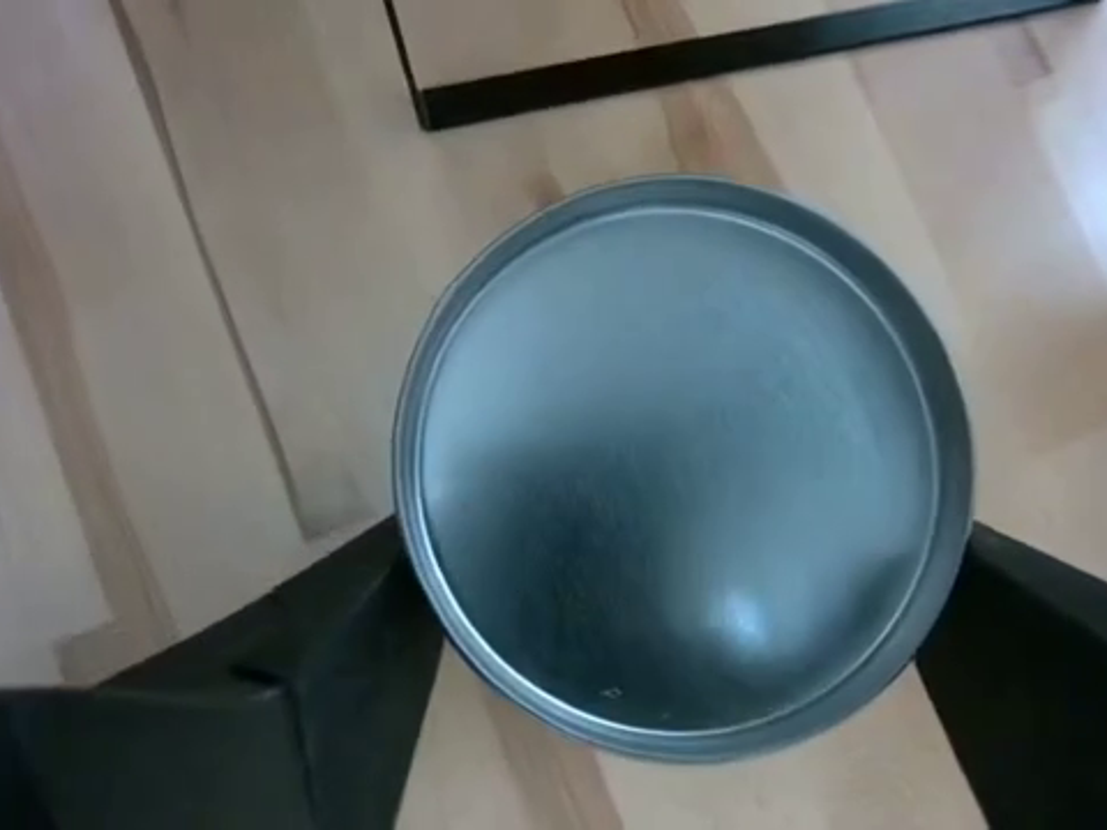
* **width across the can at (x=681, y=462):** 7 centimetres.
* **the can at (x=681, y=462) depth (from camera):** 9 centimetres.
